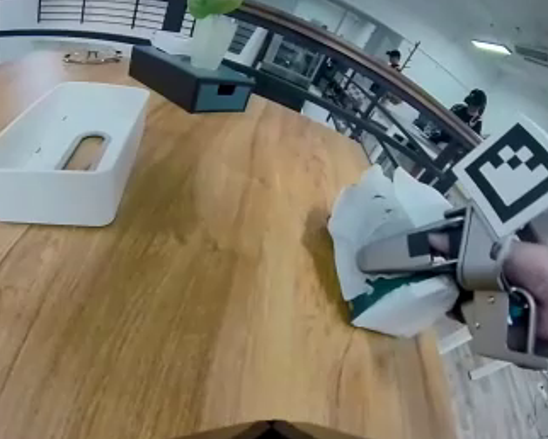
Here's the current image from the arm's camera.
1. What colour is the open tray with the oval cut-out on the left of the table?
The tray is white.
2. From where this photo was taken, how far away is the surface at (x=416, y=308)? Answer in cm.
20.8 cm.
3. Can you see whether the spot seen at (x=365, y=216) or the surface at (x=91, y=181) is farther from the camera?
The spot seen at (x=365, y=216).
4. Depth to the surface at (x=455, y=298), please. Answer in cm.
19.9 cm.
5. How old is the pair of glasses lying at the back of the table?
The photo can't show how old the glasses are.
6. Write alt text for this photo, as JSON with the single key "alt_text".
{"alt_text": "A gripper with a black-and-white square marker holds a crumpled white item at the edge of a wooden table, with an open tray and a dark box also on the table."}
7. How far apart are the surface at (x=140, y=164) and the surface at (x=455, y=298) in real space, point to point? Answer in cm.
36.8 cm.
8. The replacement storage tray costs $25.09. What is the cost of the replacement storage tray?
$25.09
